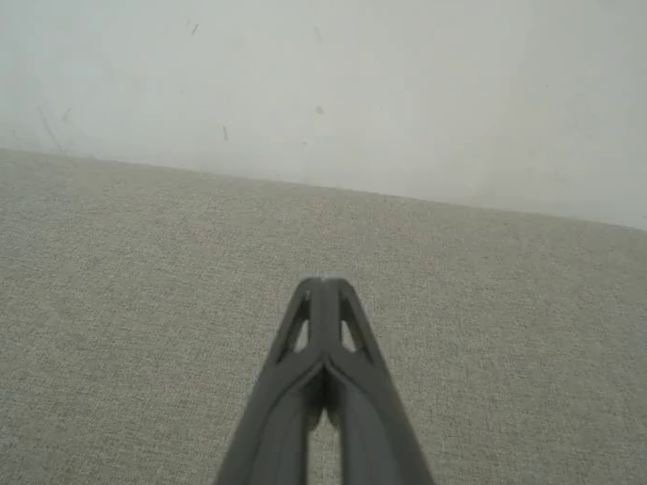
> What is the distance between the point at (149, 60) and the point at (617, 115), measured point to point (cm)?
55.7 centimeters
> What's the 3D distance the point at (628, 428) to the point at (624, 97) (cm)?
39.3 centimeters
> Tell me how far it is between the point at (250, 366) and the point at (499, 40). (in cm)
43.1 centimeters
